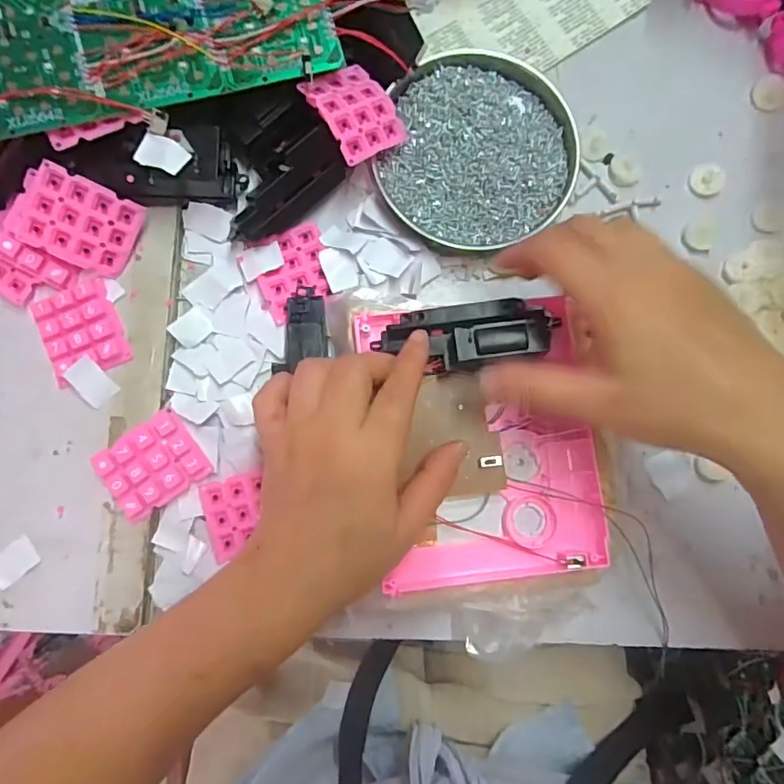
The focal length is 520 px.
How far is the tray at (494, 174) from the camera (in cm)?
35.5
